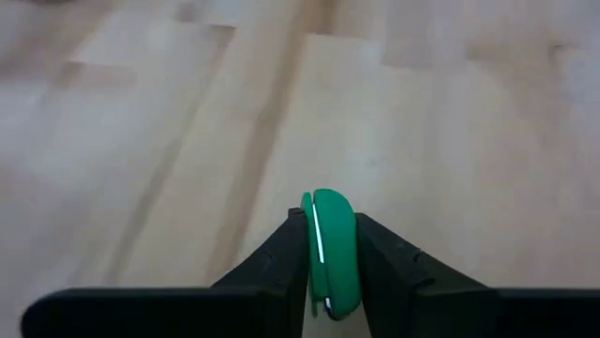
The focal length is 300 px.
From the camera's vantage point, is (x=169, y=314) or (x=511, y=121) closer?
(x=169, y=314)

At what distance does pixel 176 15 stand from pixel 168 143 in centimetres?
10.4

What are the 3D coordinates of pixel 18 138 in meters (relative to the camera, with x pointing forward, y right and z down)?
(0.165, -0.156, -0.018)

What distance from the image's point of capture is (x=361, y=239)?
0.089m

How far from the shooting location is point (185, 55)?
0.623ft

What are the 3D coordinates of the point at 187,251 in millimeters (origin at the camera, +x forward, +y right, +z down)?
(132, -51, 35)

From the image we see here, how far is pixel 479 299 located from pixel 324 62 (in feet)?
0.551

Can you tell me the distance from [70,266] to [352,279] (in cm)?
12.3

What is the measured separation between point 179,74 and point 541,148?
0.204 meters

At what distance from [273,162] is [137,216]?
2.69 inches

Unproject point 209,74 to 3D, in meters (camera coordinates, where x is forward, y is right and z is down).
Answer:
(0.182, -0.056, -0.059)

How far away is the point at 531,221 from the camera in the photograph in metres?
0.135

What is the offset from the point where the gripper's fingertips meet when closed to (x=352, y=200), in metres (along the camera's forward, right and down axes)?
(0.032, 0.013, -0.006)

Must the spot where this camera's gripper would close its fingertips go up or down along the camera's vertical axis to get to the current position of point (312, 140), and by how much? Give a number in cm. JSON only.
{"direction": "up", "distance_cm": 3.5}

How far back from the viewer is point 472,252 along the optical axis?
12.9 centimetres

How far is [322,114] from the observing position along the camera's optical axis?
167 millimetres

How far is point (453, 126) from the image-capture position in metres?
0.161

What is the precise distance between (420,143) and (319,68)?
0.075m

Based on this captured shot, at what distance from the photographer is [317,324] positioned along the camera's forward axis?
11.3cm

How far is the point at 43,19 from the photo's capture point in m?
0.211

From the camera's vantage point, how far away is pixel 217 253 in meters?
0.131

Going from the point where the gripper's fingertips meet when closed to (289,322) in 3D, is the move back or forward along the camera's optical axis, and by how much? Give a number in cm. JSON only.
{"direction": "back", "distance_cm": 4.8}

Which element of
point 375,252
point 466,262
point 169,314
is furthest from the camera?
point 466,262

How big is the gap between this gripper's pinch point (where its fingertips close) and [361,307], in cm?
3.4

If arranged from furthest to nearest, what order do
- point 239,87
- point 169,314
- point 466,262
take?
point 239,87 > point 466,262 > point 169,314

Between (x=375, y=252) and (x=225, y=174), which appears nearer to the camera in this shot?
(x=375, y=252)
